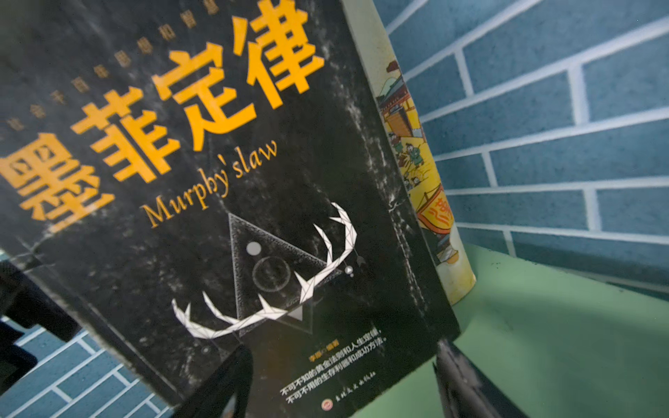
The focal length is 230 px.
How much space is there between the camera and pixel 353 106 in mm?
102

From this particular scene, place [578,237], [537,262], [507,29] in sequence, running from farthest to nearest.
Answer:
[537,262] → [578,237] → [507,29]

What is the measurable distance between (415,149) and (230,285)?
0.379 feet

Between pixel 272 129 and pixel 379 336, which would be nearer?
pixel 272 129

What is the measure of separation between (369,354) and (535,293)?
0.11 metres

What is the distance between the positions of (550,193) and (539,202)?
0.01m

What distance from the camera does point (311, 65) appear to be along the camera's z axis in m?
0.10

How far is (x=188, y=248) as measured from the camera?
101 millimetres

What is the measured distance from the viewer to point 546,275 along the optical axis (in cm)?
15.3

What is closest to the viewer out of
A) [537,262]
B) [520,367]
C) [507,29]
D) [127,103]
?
[127,103]

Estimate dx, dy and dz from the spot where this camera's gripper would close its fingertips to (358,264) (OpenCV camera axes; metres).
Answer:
(0.010, -0.029, 0.022)

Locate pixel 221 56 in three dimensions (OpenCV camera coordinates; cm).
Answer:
(-4.4, -5.6, 8.8)

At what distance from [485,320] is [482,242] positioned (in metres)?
0.16

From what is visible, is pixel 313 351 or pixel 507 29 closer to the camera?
pixel 313 351

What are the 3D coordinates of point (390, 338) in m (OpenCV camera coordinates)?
(0.028, 0.062, 0.128)

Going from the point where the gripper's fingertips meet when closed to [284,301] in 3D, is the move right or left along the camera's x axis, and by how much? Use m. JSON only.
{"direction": "left", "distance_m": 0.025}

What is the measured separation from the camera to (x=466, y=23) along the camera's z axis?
0.18 m

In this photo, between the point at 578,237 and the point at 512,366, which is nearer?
the point at 512,366

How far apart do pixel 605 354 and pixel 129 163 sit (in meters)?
0.21

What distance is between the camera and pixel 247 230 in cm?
10.4

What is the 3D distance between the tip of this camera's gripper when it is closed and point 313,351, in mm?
32

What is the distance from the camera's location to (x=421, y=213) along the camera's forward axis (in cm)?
14.1

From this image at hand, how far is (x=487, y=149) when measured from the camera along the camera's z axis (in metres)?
0.22

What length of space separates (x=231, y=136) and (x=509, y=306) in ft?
0.58

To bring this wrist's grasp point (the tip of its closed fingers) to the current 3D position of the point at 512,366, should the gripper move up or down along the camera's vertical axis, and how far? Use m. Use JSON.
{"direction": "down", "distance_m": 0.020}

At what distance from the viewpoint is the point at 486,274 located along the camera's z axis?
173 mm

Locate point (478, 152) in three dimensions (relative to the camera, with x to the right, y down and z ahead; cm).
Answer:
(13.2, -5.8, 22.4)
